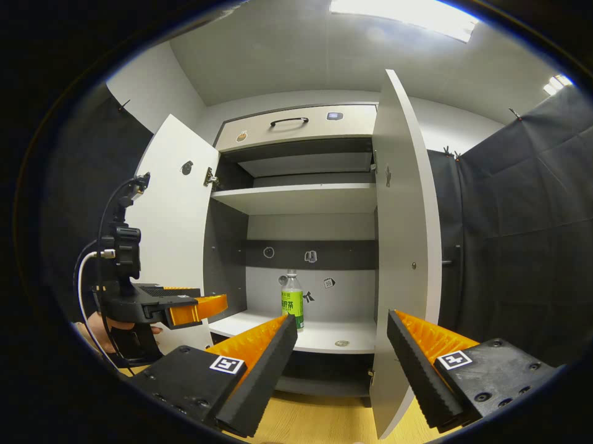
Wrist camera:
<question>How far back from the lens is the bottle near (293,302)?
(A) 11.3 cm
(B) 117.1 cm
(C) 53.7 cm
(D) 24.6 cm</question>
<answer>(C) 53.7 cm</answer>
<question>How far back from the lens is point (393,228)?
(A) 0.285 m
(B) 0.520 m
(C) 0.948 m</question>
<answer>(A) 0.285 m</answer>
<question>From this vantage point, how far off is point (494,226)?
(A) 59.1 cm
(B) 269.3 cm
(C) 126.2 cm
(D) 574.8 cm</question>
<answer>(A) 59.1 cm</answer>
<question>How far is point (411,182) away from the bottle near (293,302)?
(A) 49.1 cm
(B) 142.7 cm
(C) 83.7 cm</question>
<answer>(A) 49.1 cm</answer>
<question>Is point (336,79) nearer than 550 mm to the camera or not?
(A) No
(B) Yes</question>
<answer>(A) No</answer>
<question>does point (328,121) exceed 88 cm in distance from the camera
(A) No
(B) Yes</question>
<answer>(A) No</answer>
